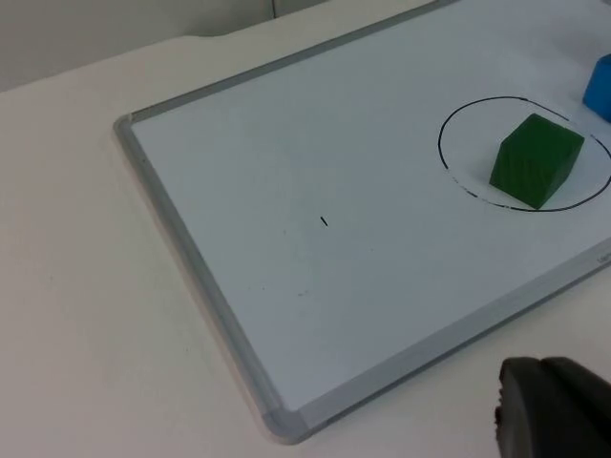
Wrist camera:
distance the desk at x=86, y=316 and the spot at pixel x=550, y=100
A. 84.5 inches B. 39.9 inches C. 18.8 inches D. 8.9 inches
Answer: C. 18.8 inches
The spot at pixel x=500, y=93 is further than the desk at x=86, y=316 by how much?
A. 5.6 inches B. 9.7 inches C. 29.4 inches D. 16.9 inches
Answer: A. 5.6 inches
Measure the spot at pixel x=296, y=358 to the spot at pixel x=280, y=256, straight line.
A. 3.7 inches B. 10.8 inches C. 7.6 inches D. 5.3 inches
Answer: A. 3.7 inches
How far does the spot at pixel x=125, y=432 lie from the point of view of this shot?
A. 9.0 inches B. 15.6 inches
Answer: B. 15.6 inches
